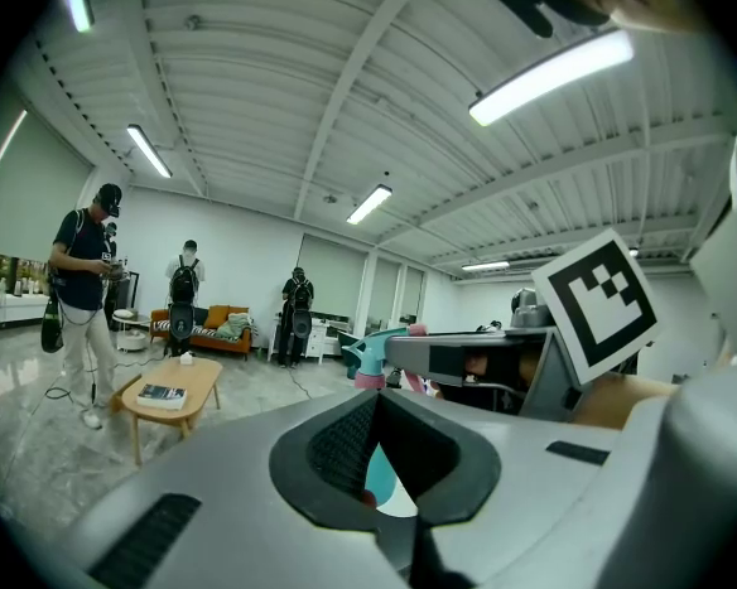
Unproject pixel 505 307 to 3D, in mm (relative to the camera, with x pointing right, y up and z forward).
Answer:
(3495, -312, 4230)

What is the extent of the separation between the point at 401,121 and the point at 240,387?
3204 mm

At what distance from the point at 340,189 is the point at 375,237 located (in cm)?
165.8

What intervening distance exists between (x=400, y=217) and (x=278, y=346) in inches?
121.33

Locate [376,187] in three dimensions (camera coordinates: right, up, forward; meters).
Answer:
(0.090, 1.237, 2.029)

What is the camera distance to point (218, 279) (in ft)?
9.845

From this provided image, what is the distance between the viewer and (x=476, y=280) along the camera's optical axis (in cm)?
481.8

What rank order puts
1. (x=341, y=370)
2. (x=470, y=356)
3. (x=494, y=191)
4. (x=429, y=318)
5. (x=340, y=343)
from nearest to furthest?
(x=470, y=356), (x=494, y=191), (x=341, y=370), (x=340, y=343), (x=429, y=318)

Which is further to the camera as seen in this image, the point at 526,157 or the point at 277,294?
the point at 277,294

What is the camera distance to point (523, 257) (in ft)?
11.447

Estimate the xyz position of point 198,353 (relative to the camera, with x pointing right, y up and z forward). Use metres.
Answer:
(-2.621, -0.900, 2.312)

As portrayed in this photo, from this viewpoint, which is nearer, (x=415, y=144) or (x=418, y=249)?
(x=415, y=144)

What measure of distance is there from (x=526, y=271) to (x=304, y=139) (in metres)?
4.820

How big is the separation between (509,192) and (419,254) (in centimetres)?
306.8

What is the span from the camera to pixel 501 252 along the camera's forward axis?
321.2cm

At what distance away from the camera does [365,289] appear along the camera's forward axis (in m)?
4.309

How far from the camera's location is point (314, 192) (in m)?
2.760

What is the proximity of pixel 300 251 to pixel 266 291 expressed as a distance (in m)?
1.062

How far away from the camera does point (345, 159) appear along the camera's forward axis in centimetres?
198.6

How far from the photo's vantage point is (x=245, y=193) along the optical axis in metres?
2.925

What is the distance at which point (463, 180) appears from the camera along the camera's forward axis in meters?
1.950

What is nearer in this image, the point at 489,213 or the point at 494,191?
the point at 494,191

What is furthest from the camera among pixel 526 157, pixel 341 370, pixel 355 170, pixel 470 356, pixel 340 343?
pixel 340 343
